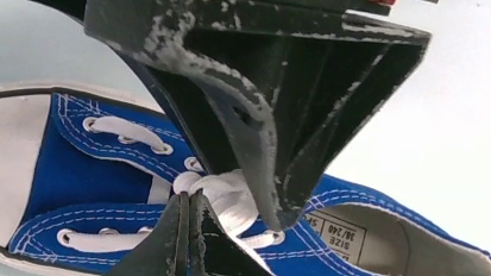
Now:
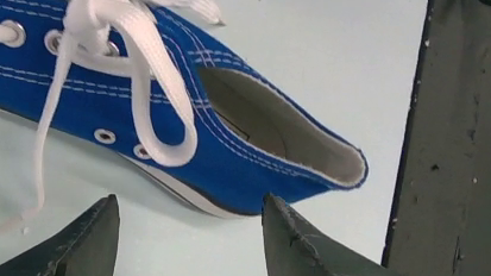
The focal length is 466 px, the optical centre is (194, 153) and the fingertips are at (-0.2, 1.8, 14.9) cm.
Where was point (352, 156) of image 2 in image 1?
[480, 259]
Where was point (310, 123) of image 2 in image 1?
[432, 234]
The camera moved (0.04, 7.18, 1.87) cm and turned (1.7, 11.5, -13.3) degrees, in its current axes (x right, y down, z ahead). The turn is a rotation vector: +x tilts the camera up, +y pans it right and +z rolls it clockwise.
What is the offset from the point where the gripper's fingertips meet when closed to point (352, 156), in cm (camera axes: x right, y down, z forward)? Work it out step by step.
Match in image 1: (480, 259)
Lens distortion: small
With the camera's turn undone = (480, 259) rotated by (-1.7, -11.5, 13.3) degrees = (337, 311)
Disparity in y = 311 − 156 = 155 px
Pixels from centre = 311 − 153 = 158 px
Depth = (focal length × move down − pixels from centre × move ahead) ÷ disparity = (466 × 7.18 − 158 × 1.87) ÷ 155 = (3345.88 − 295.46) ÷ 155 = 3050.42 ÷ 155 = 19.7 cm
Right of the camera = (x − centre x) × depth ÷ focal length = (352 − 194) × 19.7 ÷ 466 = 6.7 cm
Down from the camera = (y − centre y) × depth ÷ focal length = (156 − 153) × 19.7 ÷ 466 = 0.1 cm
Offset = (right, down, depth) − fingertips = (6.7, 0.1, 19.7) − (-0.2, 1.8, 14.9) = (6.9, -1.7, 4.8) cm
Between the fingers? no
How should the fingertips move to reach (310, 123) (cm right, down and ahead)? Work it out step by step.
Match in image 1: (432, 234)
Lens distortion: small
With the camera's turn undone = (432, 234) rotated by (-1.7, -11.5, 13.3) degrees = (301, 281)
Disparity in y = 281 − 123 = 158 px
Pixels from centre = 281 − 153 = 128 px
Depth = (focal length × move down − pixels from centre × move ahead) ÷ disparity = (466 × 7.18 − 128 × 1.87) ÷ 158 = (3345.88 − 239.36) ÷ 158 = 3106.52 ÷ 158 = 19.7 cm
Right of the camera = (x − centre x) × depth ÷ focal length = (310 − 194) × 19.7 ÷ 466 = 4.9 cm
Down from the camera = (y − centre y) × depth ÷ focal length = (123 − 153) × 19.7 ÷ 466 = -1.3 cm
Offset = (right, down, depth) − fingertips = (4.9, -1.3, 19.7) − (-0.2, 1.8, 14.9) = (5.1, -3.1, 4.8) cm
Between the fingers? no
